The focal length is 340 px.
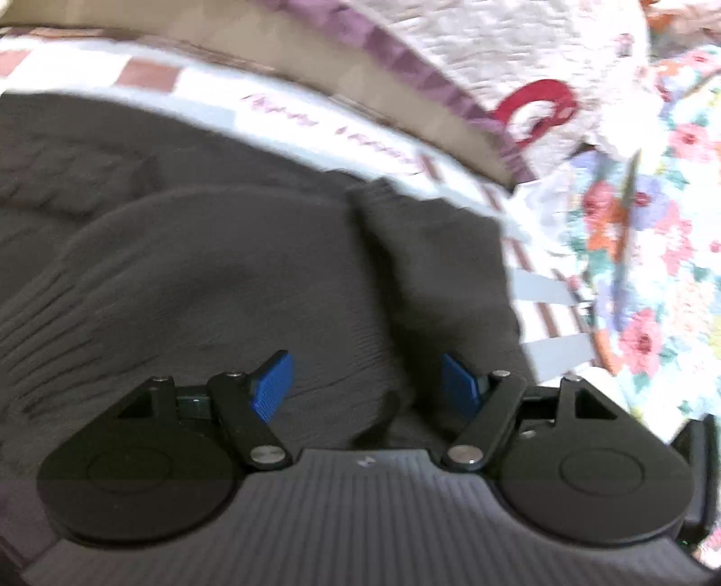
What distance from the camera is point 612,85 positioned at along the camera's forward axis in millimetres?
474

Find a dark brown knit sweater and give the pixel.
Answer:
(235, 271)

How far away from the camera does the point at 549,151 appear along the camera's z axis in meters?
0.635

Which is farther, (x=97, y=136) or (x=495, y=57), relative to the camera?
(x=495, y=57)

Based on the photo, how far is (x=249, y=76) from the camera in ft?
1.112

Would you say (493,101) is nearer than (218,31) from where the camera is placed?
No

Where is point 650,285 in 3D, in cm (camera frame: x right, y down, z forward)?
(68.6, 1.6, 58.9)

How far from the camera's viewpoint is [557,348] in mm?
483

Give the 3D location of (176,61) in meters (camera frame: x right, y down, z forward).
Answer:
(-0.207, -0.241, 0.274)

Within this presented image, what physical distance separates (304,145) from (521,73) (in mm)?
404

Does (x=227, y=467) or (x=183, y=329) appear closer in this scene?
(x=227, y=467)

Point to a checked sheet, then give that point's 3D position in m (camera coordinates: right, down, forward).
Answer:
(550, 289), at (0.370, 0.020, 0.596)

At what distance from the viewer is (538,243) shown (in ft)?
2.270

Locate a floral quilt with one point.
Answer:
(654, 235)

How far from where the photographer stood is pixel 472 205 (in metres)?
0.534

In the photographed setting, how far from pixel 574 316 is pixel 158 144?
2.539 feet

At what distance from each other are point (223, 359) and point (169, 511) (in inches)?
4.62

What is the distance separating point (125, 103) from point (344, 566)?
303mm

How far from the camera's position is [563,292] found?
66.1 cm

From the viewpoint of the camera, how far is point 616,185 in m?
0.655
